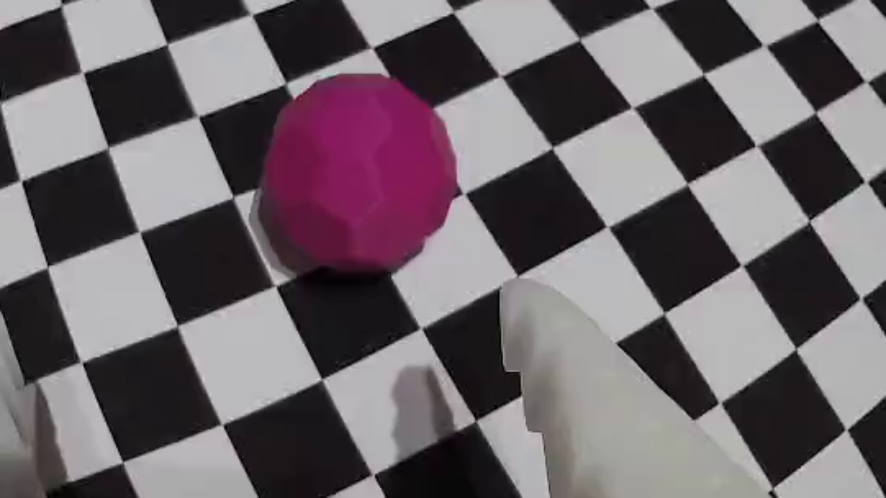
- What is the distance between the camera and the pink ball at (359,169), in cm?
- Estimated at 14.1 centimeters.
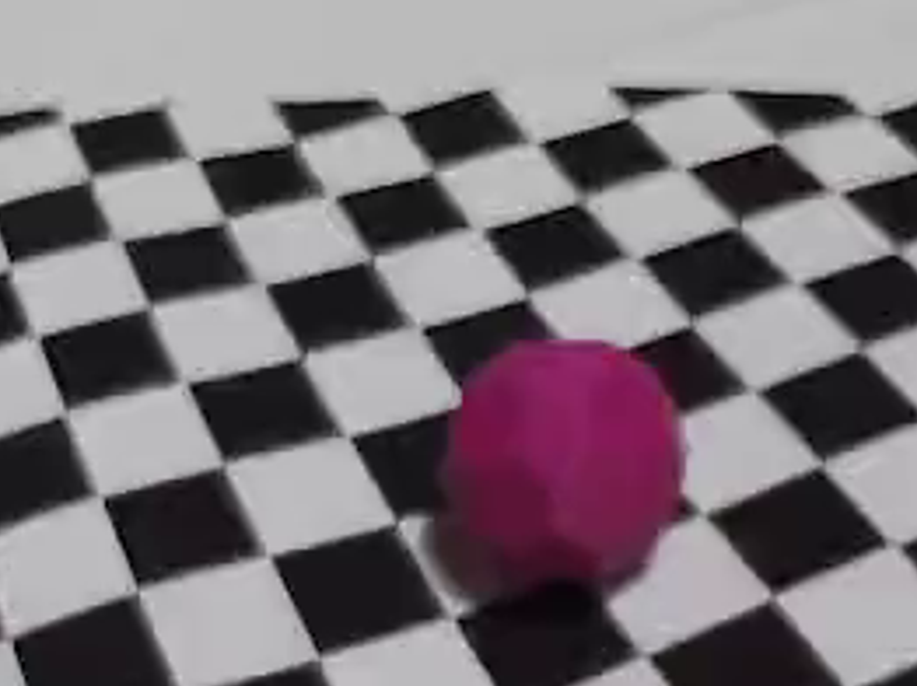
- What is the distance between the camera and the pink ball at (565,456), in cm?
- Estimated at 25.0 centimeters.
